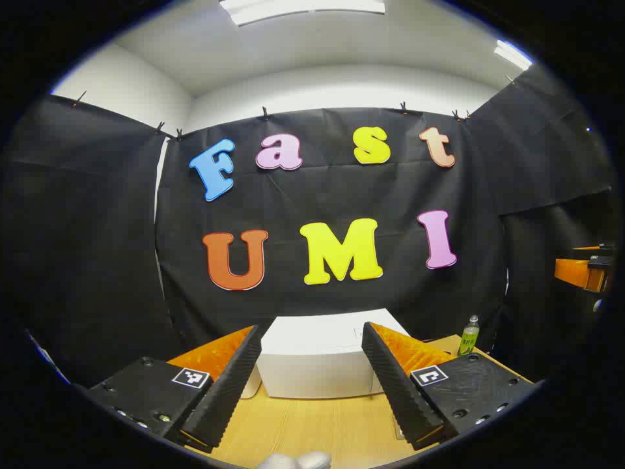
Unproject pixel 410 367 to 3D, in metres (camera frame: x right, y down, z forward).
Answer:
(0.049, 0.075, 0.075)

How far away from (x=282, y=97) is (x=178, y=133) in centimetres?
74.1

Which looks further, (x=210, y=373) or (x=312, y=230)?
(x=312, y=230)

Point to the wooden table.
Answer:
(316, 423)

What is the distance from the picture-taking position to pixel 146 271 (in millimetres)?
678

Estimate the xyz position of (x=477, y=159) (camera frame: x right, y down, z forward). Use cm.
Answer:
(85.9, -45.1, 76.3)

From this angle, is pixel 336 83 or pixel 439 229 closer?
pixel 439 229

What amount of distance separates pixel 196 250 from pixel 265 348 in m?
0.593

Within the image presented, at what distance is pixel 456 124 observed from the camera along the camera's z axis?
0.832 m

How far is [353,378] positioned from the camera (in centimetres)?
37.8

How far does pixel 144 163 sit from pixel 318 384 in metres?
1.194

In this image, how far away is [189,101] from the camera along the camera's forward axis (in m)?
1.233

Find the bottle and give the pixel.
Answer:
(469,335)

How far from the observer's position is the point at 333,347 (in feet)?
1.347

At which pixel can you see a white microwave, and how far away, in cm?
[316, 365], 38.3 cm

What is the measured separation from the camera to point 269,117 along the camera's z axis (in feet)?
2.891

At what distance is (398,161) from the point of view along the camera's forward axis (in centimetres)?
85.0

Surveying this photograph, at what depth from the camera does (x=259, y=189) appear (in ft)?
2.758

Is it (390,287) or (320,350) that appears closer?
(320,350)

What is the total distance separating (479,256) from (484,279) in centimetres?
12.4
